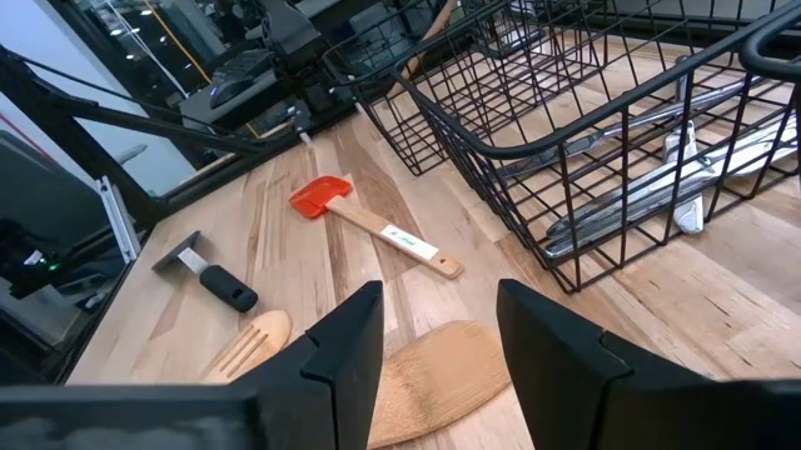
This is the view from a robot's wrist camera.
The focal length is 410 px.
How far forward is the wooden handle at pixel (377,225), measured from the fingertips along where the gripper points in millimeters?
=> 269
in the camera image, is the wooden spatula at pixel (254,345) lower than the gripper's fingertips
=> yes
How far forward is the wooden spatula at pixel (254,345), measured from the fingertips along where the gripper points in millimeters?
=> 175
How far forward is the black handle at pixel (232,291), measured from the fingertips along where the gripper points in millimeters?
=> 247
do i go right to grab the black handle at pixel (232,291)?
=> no
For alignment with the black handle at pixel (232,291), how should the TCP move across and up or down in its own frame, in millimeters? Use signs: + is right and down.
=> (-184, 140)
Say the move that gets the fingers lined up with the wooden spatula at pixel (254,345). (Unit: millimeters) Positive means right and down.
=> (-137, 148)
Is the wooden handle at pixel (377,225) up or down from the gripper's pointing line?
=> down
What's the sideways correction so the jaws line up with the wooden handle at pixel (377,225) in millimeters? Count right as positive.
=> -43
